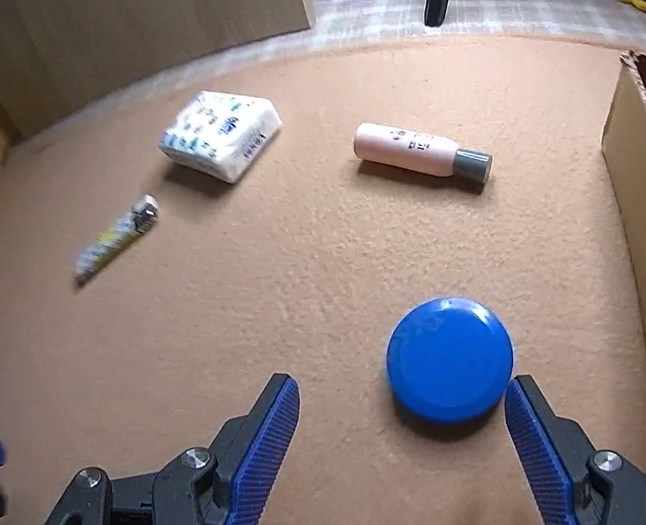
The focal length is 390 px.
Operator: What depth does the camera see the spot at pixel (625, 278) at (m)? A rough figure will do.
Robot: 0.14
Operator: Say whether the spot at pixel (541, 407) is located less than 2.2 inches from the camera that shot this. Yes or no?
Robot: no
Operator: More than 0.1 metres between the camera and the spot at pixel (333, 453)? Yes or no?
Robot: yes
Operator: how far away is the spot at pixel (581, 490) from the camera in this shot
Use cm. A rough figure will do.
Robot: 6
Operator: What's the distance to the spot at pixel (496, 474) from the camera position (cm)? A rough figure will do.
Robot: 13
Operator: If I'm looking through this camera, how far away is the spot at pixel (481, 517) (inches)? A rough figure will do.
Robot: 5
